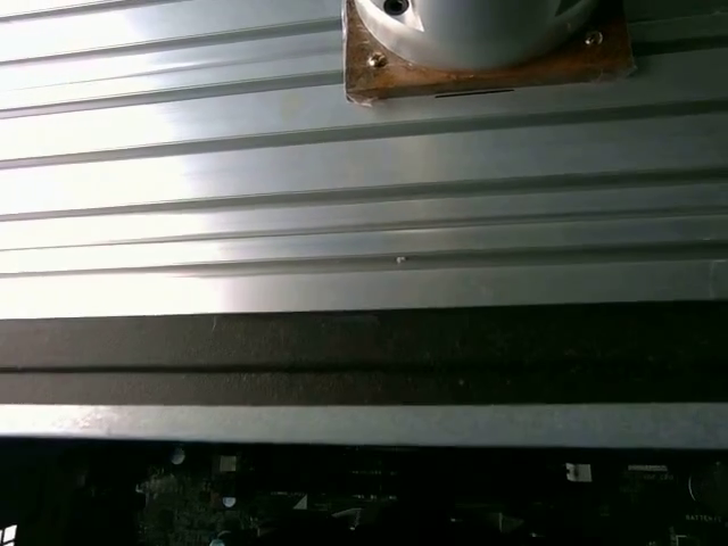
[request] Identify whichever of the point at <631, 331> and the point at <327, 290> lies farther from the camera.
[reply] the point at <327, 290>
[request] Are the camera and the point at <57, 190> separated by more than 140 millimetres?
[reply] yes
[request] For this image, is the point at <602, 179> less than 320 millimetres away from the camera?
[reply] yes
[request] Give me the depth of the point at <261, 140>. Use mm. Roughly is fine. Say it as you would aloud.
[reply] two hundred seventy-two millimetres
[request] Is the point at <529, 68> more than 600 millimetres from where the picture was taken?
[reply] no
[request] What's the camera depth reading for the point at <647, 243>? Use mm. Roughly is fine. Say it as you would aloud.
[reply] two hundred twenty-nine millimetres
